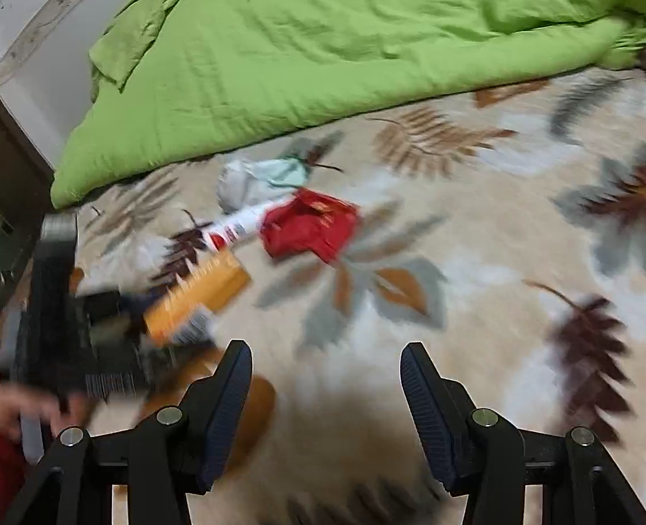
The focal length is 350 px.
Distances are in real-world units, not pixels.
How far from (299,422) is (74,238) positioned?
181 mm

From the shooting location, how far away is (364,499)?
0.158 meters

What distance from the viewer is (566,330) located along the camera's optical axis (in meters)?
0.176

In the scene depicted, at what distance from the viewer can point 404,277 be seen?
253 millimetres

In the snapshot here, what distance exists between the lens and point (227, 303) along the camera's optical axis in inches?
11.72

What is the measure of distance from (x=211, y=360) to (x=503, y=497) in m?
0.251

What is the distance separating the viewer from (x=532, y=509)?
0.120 m

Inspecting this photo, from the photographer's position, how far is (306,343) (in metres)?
0.246

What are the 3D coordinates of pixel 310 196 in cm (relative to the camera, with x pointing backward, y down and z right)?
(-29.0, -5.5, -1.1)

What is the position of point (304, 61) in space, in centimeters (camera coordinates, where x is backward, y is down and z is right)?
(-46.0, -30.2, -2.8)

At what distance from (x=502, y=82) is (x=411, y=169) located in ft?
0.696

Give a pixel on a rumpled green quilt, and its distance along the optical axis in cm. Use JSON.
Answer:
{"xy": [343, 21], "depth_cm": 42.9}

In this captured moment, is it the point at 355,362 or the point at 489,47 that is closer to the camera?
the point at 355,362

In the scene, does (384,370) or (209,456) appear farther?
(384,370)

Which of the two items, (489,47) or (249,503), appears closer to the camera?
(249,503)

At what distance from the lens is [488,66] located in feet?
1.187

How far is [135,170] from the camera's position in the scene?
1.759 ft

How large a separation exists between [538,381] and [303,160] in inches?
13.62
